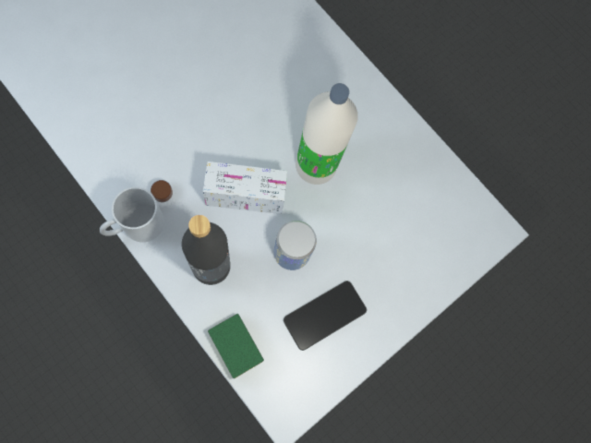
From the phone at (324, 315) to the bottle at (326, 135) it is thirty-six centimetres.
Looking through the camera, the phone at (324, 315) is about one hundred eight centimetres away.
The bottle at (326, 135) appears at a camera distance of ninety-four centimetres.
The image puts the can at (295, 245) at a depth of one hundred one centimetres.
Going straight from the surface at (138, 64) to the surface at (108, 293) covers one hundred centimetres.
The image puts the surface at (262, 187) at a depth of one hundred six centimetres.
